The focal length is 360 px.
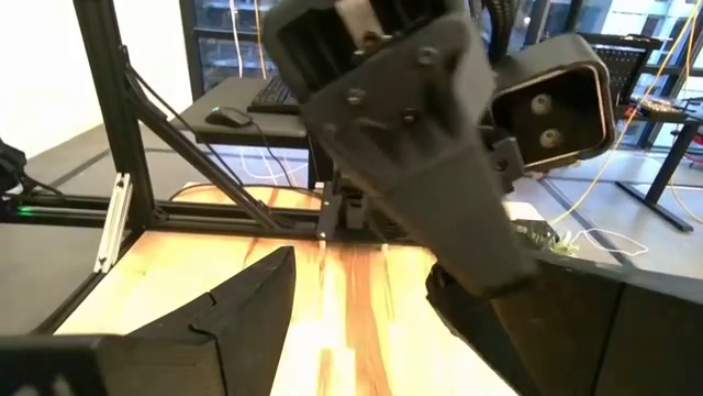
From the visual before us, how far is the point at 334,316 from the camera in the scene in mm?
474

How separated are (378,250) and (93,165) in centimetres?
279.3

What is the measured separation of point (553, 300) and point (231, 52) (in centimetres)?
372.2

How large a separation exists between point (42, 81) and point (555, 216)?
3.709 metres

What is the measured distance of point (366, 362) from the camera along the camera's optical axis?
0.416 metres

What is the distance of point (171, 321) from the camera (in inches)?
2.42

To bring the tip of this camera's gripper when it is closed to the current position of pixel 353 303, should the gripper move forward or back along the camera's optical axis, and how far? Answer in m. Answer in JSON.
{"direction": "forward", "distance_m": 0.389}

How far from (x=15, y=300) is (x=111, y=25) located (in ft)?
1.233

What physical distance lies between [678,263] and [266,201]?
258.1 centimetres

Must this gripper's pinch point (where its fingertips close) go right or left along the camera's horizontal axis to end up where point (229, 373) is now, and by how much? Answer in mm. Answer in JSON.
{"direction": "left", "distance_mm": 33}

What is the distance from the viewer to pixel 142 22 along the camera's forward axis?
2.792 m

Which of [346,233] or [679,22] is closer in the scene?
[346,233]

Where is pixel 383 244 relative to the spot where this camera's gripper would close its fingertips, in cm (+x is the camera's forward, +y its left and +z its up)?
(51.3, -3.4, -6.3)

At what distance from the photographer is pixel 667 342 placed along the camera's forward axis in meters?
0.050

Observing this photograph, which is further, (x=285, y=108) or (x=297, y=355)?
(x=285, y=108)

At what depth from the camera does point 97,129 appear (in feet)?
10.268

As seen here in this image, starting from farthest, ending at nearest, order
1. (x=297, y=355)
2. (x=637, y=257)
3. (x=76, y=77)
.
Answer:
(x=76, y=77) → (x=637, y=257) → (x=297, y=355)

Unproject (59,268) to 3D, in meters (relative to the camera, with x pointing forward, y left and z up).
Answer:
(0.507, 0.431, -0.102)

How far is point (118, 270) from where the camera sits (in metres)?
0.514

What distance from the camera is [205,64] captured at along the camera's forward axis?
3327 mm

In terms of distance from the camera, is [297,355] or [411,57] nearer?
[411,57]

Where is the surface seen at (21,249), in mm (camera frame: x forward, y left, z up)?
(539, 517, -78)

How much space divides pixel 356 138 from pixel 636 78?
2519 millimetres

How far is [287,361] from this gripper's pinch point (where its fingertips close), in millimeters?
357

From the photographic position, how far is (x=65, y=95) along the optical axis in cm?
262.3

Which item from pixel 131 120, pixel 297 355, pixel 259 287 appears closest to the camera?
pixel 259 287

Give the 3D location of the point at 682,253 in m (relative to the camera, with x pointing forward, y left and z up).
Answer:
(2.232, -2.056, -0.352)
